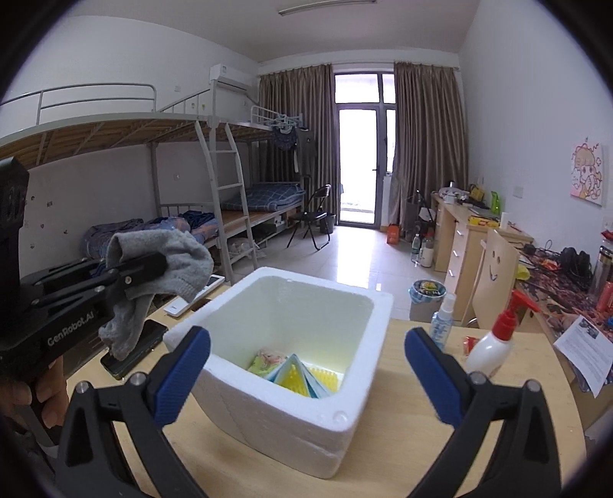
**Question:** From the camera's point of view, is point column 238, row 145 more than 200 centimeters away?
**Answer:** yep

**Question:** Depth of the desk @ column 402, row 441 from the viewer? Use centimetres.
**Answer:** 21.3

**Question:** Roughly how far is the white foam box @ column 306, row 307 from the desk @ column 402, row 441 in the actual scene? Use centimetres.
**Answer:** 22.2

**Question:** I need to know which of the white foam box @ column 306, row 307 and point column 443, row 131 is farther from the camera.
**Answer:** point column 443, row 131

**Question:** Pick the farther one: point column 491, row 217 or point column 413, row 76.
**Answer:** point column 413, row 76

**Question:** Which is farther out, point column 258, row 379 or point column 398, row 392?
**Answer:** point column 398, row 392

